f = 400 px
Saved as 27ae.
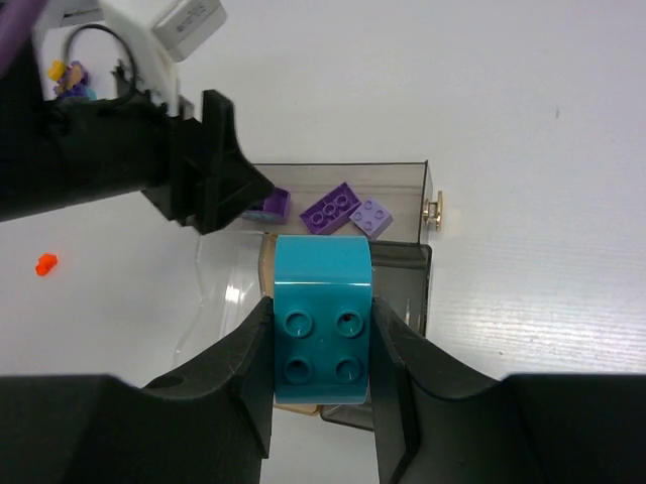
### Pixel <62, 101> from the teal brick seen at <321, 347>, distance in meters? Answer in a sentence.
The real-world distance between pixel <62, 101> and the teal brick seen at <321, 347> is approximately 0.196 m.

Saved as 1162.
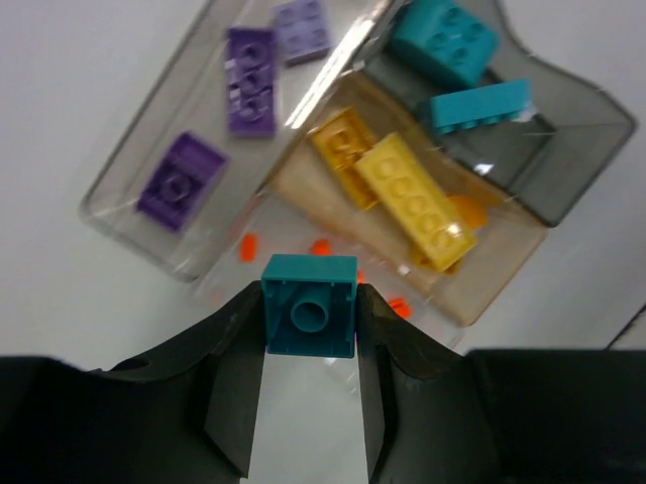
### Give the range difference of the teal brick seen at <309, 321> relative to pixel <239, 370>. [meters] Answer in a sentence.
The depth gap between pixel <239, 370> and the farther teal brick seen at <309, 321> is 0.041 m.

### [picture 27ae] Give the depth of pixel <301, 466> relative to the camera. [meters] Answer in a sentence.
The scene depth at pixel <301, 466> is 0.391 m.

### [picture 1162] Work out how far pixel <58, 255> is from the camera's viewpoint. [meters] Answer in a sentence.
Pixel <58, 255> has a depth from the camera of 0.285 m.

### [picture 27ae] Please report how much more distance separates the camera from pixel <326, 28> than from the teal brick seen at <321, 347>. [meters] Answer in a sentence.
The offset in depth of pixel <326, 28> relative to the teal brick seen at <321, 347> is 0.383 m.

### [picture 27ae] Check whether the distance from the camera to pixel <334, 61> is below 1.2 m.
Yes.

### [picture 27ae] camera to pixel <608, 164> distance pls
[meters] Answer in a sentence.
Pixel <608, 164> sits 0.369 m from the camera.

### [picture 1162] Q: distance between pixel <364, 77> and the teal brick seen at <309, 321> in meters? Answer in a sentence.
The distance of pixel <364, 77> from the teal brick seen at <309, 321> is about 0.141 m.

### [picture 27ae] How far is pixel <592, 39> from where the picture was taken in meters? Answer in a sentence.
The depth of pixel <592, 39> is 0.401 m.

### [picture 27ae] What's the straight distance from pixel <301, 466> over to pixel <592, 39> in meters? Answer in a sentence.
Pixel <301, 466> and pixel <592, 39> sit about 0.522 m from each other.

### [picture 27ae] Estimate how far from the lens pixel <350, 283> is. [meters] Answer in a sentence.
Pixel <350, 283> has a depth from the camera of 0.129 m.

